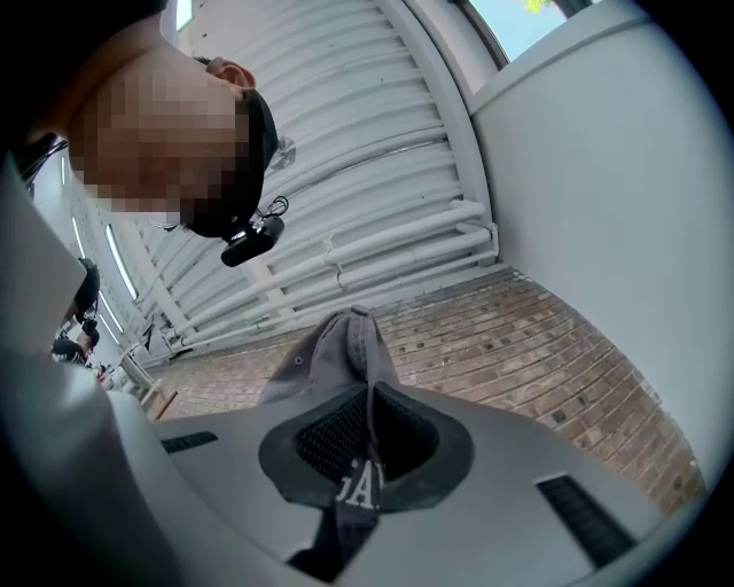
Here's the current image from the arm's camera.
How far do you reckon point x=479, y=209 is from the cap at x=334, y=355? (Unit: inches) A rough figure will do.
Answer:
43
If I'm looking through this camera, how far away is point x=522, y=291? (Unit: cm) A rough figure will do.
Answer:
78
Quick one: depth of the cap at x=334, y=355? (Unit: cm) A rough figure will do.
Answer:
12
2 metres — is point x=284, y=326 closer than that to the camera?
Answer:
Yes.
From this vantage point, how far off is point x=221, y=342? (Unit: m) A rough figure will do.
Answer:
1.45
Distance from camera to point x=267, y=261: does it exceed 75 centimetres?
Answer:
Yes.
